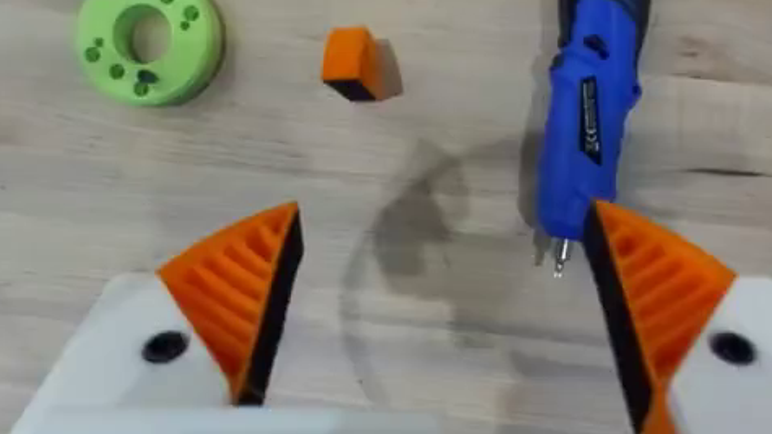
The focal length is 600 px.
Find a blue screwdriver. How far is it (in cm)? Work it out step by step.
Location: (607, 7)
Edges: (551, 86), (640, 96)
Span in pixels = √((640 - 551)² + (96 - 86)²) = 90 px
Real span ≈ 5.4 cm
Depth = focal length · real span / span in pixels = 600 · 5.4 / 90 = 36.0 cm
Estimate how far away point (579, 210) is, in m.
0.348
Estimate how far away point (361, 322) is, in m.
0.395
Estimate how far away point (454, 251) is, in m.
0.393
